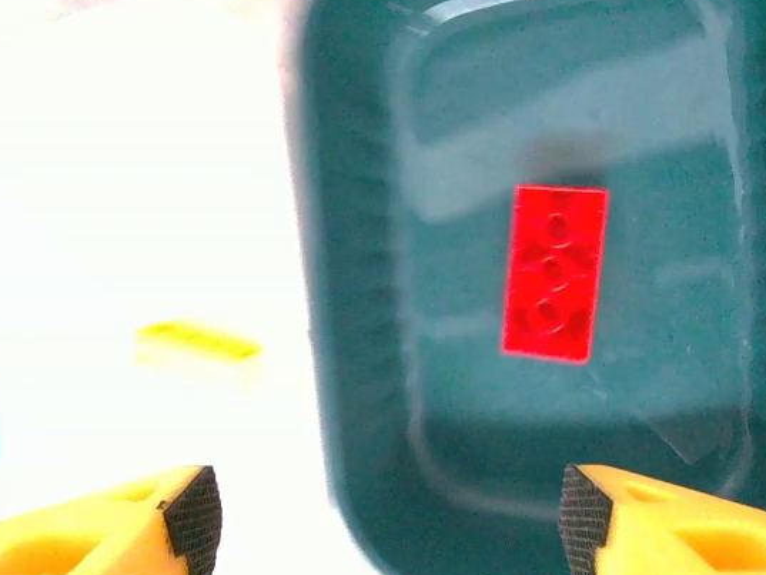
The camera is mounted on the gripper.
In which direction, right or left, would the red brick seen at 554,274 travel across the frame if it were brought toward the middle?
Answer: left
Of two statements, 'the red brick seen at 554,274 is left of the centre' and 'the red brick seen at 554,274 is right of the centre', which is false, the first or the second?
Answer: the first
